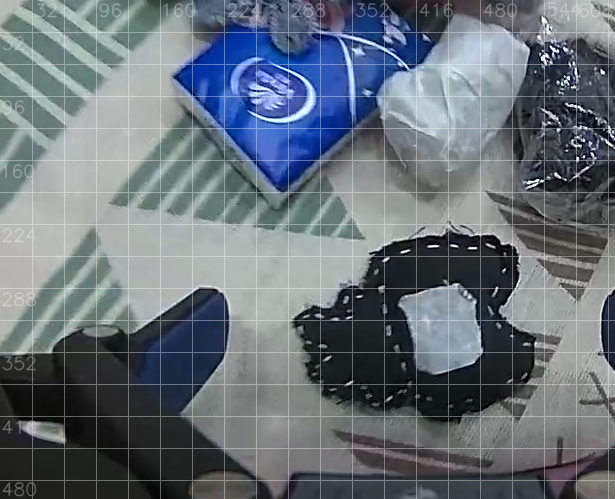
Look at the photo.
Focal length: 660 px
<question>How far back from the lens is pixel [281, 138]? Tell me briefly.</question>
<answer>In camera coordinates, pixel [281, 138] has a depth of 184 millimeters.</answer>
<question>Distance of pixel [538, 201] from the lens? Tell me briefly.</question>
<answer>Pixel [538, 201] lies at roughly 192 millimeters from the camera.</answer>
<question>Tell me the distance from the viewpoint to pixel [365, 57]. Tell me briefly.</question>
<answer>Pixel [365, 57] has a depth from the camera of 189 millimeters.</answer>
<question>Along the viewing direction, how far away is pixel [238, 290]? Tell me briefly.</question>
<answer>In this image, the depth of pixel [238, 290] is roughly 193 millimeters.</answer>
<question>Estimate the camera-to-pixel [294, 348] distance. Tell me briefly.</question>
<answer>Relative to the camera, pixel [294, 348] sits at a depth of 190 millimeters.</answer>
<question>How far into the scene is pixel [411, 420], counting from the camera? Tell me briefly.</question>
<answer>Pixel [411, 420] appears at a camera distance of 186 millimeters.</answer>
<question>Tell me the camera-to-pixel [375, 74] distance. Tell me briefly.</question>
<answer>The depth of pixel [375, 74] is 189 millimeters.</answer>
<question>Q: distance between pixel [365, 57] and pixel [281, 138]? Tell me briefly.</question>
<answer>In the real scene, pixel [365, 57] and pixel [281, 138] are separated by 36 millimeters, point to point.</answer>
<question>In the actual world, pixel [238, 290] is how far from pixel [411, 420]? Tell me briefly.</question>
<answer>A string stretched from pixel [238, 290] to pixel [411, 420] would measure 62 millimeters.</answer>
